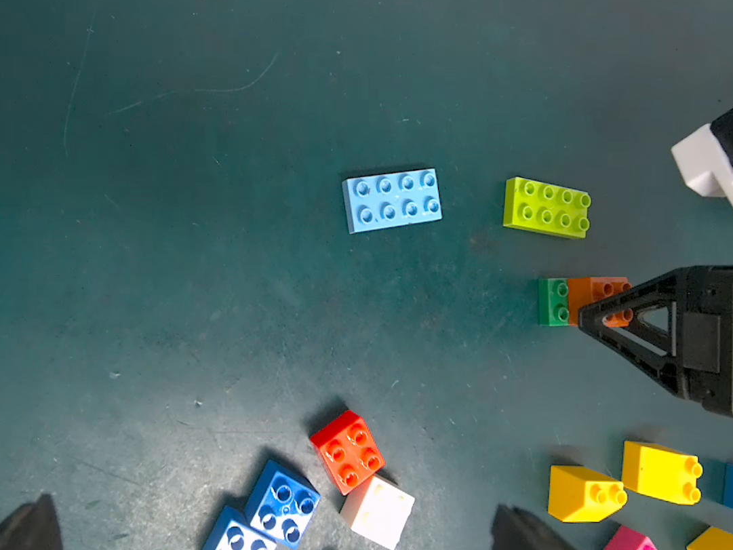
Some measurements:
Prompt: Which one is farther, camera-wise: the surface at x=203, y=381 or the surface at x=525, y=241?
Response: The surface at x=525, y=241.

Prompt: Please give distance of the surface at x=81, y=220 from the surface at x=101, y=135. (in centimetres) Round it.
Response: 5 centimetres.

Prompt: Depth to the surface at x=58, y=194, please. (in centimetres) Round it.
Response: 22 centimetres.

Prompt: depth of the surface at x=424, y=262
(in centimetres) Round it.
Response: 31 centimetres.

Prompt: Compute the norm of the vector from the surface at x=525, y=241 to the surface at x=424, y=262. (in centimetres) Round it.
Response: 8 centimetres.

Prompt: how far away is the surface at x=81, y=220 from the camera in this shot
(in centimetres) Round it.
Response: 22 centimetres.

